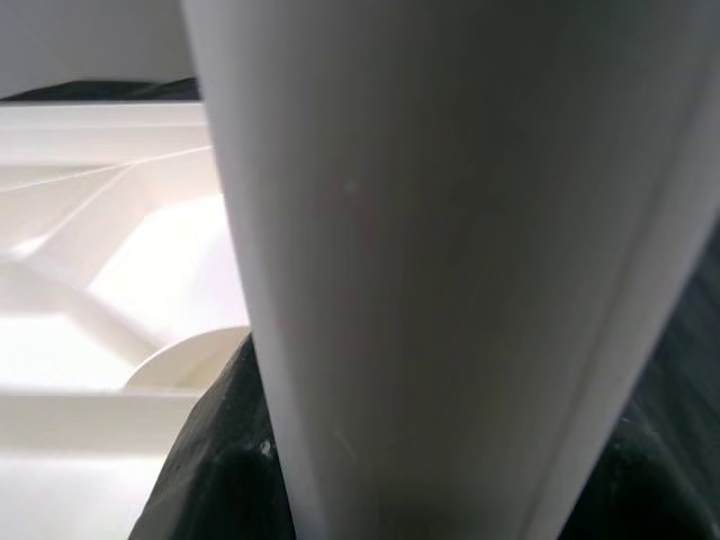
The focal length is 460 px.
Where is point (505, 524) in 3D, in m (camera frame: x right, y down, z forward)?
(0.019, 0.034, 0.060)

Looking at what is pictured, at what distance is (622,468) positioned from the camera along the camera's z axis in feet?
0.195

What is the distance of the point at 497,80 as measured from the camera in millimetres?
41

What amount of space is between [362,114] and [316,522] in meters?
0.053

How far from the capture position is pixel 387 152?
0.149 ft

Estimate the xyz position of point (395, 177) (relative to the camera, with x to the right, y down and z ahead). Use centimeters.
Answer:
(0.4, -0.9, 4.6)

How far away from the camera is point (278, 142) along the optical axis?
50 mm

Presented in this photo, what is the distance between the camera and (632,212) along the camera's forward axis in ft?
0.177

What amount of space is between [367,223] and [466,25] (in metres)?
0.021

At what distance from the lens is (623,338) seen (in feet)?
0.253

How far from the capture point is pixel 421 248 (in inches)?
1.89

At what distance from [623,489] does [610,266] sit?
0.098ft

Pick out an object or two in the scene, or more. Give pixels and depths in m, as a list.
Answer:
- leg (450, 259): 0.048 m

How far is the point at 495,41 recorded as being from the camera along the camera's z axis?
0.040 m

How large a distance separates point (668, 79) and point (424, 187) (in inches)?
1.10
